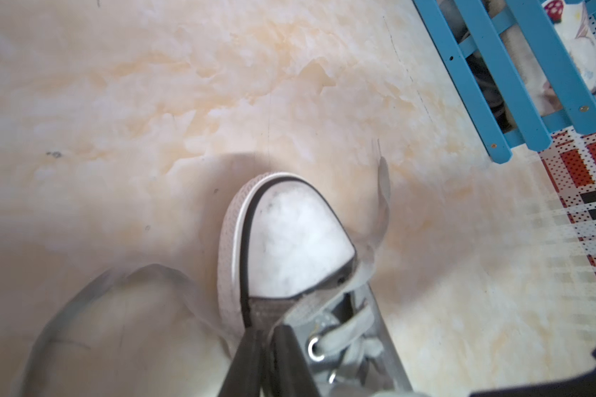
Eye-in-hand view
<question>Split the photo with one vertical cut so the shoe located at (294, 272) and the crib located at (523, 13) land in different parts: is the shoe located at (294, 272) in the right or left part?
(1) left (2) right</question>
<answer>(1) left</answer>
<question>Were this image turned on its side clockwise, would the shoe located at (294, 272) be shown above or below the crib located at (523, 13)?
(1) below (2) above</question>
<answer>(2) above</answer>
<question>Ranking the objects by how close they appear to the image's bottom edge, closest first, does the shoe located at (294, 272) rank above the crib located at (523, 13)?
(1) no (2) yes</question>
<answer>(2) yes</answer>
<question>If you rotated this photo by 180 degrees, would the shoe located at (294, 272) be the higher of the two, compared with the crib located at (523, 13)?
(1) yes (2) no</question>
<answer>(1) yes</answer>
